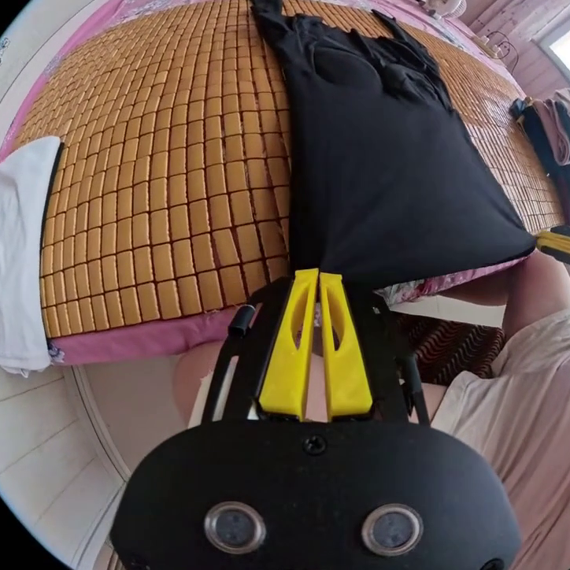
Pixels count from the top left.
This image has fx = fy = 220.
Give me the range from the camera to pixel column 153, row 109. In centimetres, please.
Answer: Approximately 25.5 cm
Give an estimate of the distance between pixel column 481, row 107 and pixel column 203, row 226. In centimetres, please.
Answer: Approximately 84.3 cm
What's the 3D distance pixel column 335, row 217 to pixel column 257, row 204? In centimetres, please.
Answer: Approximately 9.6 cm
In the actual world, pixel column 202, row 249 is how far from pixel column 153, row 109? In centimetres, please.
Answer: Approximately 26.4 cm
Pixel column 481, row 107 or pixel column 202, row 249, which one's closer?
Answer: Pixel column 202, row 249
How far away does pixel column 213, row 230 sit from the point where this was shot? In centimetres, please.
Answer: Approximately 25.4 cm
I'd like the distance from the camera to pixel column 257, row 204. In centimetres, please.
Answer: Approximately 25.8 cm
